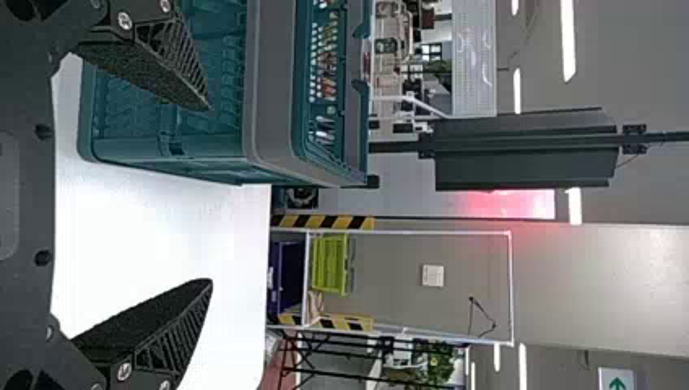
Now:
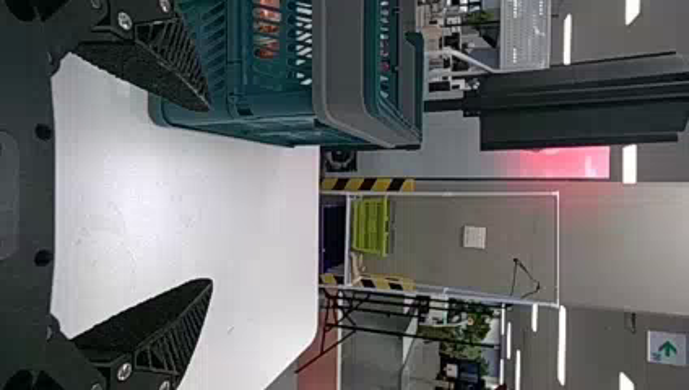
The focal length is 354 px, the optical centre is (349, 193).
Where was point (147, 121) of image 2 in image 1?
[75, 156]
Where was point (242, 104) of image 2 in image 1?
[175, 144]
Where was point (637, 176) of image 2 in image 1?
[583, 217]
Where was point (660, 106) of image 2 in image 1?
[592, 155]
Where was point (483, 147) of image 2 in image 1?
[438, 187]
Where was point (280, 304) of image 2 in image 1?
[220, 348]
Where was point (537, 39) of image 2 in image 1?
[485, 90]
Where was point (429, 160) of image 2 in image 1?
[389, 198]
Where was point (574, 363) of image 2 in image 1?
out of view
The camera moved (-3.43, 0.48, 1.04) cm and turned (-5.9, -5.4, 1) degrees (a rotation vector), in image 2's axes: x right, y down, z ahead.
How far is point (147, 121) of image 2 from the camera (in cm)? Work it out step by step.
Same point in image 1: (75, 156)
Lens distortion: small
Corrected for the turn = (75, 156) rotated by (5.9, 5.4, -1) degrees = (120, 127)
Shift in x = 120 - 147 = -27 px
Pixels from centre = 120 - 349 = -229 px
Depth = (focal length * move right - pixels from centre * move ahead) / shift = (354 * (-3.43) - (-229) * 1.04) / (-27) = (-1214.22 - (-238.16)) / (-27) = -976.06 / (-27) = 36.2 cm
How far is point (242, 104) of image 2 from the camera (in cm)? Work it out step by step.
Same point in image 1: (175, 144)
Lens distortion: small
Corrected for the turn = (175, 144) rotated by (5.9, 5.4, -1) degrees = (211, 112)
Shift in x = 211 - 242 = -31 px
Pixels from centre = 211 - 349 = -138 px
Depth = (focal length * move right - pixels from centre * move ahead) / shift = (354 * (-3.43) - (-138) * 1.04) / (-31) = (-1214.22 - (-143.52)) / (-31) = -1070.7 / (-31) = 34.5 cm
